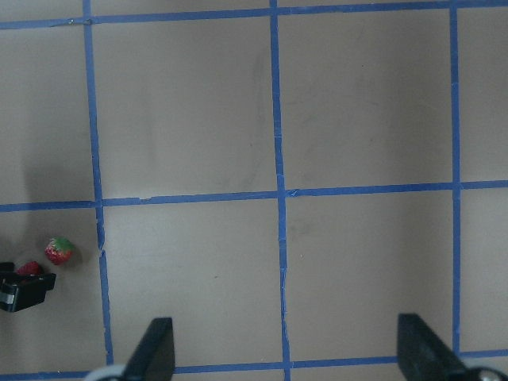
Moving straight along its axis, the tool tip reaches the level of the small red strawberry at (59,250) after 12 inches.
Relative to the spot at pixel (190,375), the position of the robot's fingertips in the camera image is higher.
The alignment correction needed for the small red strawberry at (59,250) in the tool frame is 10 inches to the left and 2 inches down.
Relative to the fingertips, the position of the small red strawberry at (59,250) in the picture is higher.
